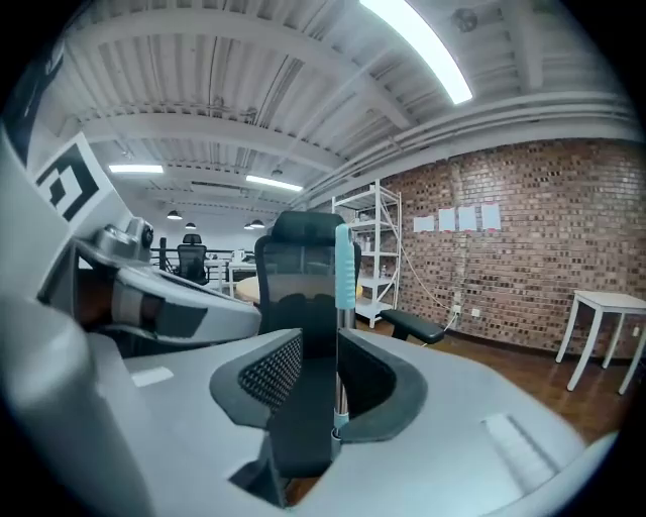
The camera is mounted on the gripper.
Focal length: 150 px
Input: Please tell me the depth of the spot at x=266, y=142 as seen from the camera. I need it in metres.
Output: 2.045 metres
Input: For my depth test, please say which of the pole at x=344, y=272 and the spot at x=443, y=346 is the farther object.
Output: The spot at x=443, y=346
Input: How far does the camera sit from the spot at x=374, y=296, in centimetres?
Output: 194.3 centimetres
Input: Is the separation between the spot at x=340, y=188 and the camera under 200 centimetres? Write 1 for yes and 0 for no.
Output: 0
